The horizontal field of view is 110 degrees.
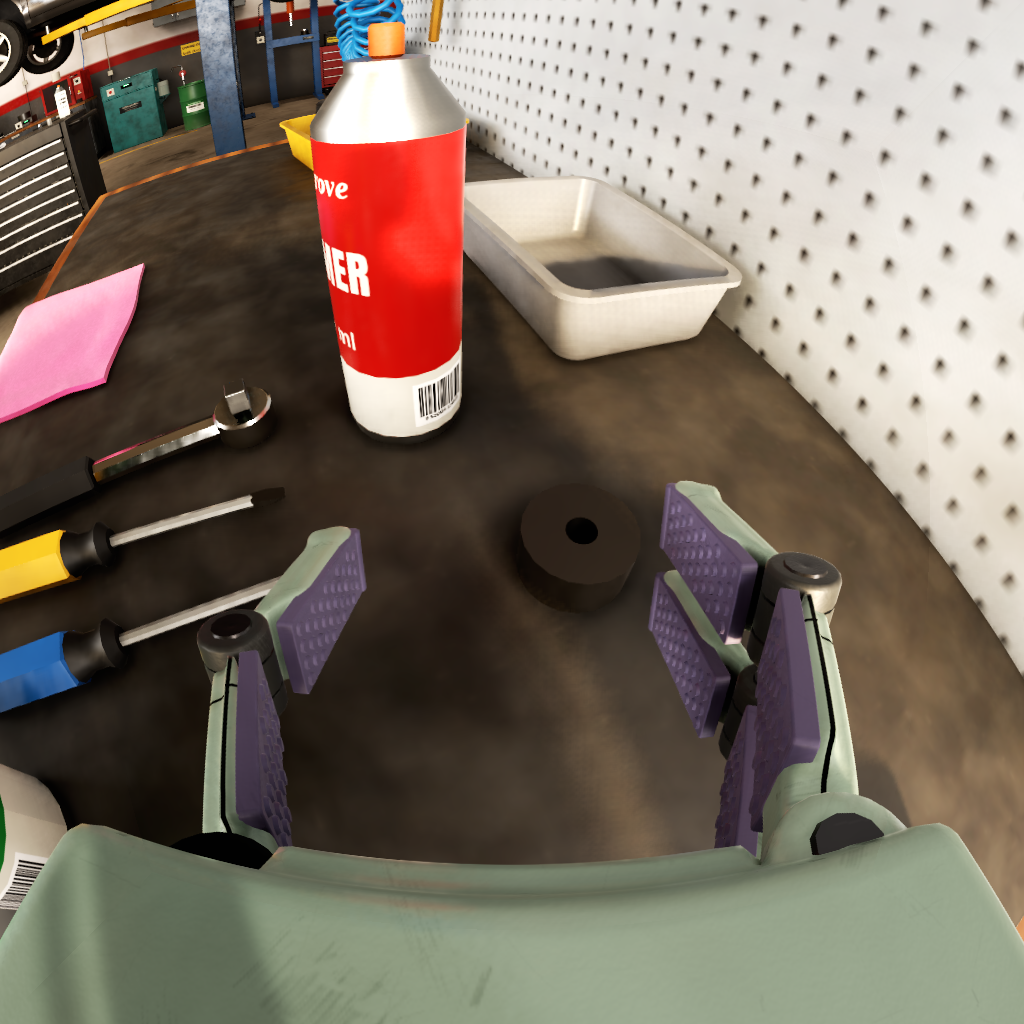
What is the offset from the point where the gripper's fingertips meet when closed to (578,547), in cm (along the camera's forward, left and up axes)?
(8.9, -2.8, 0.3)

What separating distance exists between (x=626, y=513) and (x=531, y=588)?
53mm

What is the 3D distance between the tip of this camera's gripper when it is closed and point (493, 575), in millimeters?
109

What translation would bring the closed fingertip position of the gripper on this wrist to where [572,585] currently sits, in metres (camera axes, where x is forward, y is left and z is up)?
(0.080, -0.025, -0.012)

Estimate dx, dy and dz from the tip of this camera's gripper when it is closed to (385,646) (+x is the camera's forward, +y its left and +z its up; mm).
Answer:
(83, 52, -38)

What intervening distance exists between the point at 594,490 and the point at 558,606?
0.05 metres

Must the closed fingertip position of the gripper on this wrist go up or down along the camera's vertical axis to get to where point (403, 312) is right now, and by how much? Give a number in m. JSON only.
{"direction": "up", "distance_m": 0.103}

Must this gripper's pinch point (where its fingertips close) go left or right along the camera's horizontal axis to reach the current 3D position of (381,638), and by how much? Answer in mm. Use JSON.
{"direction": "left", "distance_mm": 54}

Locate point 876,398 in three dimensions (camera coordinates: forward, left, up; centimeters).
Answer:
(28.1, -23.4, 7.3)

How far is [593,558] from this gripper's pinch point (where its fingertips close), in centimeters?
9.2

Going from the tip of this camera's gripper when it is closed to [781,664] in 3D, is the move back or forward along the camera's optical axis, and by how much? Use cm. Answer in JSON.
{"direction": "back", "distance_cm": 6.3}

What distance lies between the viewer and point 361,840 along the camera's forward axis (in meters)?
0.16

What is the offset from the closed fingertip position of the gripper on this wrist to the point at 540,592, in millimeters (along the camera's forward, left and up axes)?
(96, -13, -17)

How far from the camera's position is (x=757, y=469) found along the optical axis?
0.29m

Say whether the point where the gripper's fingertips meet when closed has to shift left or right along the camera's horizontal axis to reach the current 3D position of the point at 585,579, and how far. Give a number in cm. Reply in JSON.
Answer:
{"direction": "right", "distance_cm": 3.0}

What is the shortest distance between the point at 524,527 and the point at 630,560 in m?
0.05

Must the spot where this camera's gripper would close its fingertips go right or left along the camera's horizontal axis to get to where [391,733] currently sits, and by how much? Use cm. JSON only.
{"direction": "left", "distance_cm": 4.6}

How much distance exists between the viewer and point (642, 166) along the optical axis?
396 mm

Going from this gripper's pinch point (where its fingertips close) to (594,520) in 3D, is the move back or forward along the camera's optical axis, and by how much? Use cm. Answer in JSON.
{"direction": "forward", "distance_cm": 9.8}

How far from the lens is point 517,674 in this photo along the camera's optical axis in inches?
8.26
